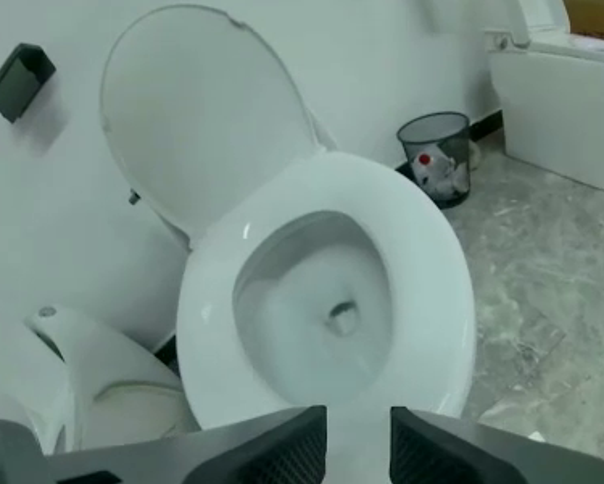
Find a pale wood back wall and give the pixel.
Not visible.
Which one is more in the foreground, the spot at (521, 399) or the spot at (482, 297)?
spot at (521, 399)
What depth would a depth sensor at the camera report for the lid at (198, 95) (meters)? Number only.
0.427
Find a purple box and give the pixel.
Can't see any purple box.
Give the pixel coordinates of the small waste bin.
(437, 154)
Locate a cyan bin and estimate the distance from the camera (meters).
Cyan bin not visible.
